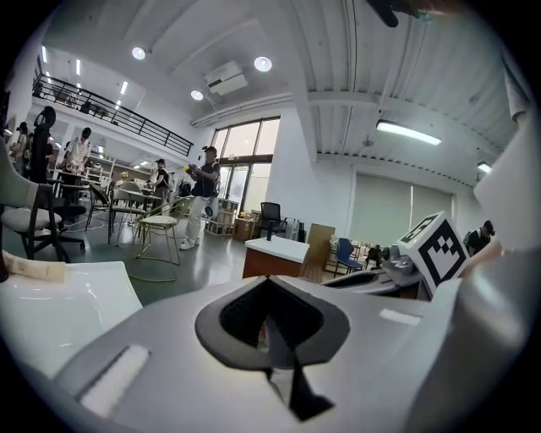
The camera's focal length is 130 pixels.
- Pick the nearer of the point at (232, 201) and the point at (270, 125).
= point at (232, 201)
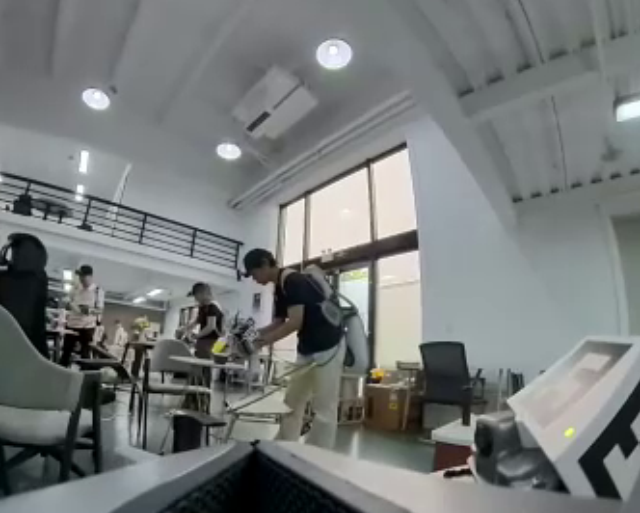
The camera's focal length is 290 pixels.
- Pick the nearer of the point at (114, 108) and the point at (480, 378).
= point at (480, 378)
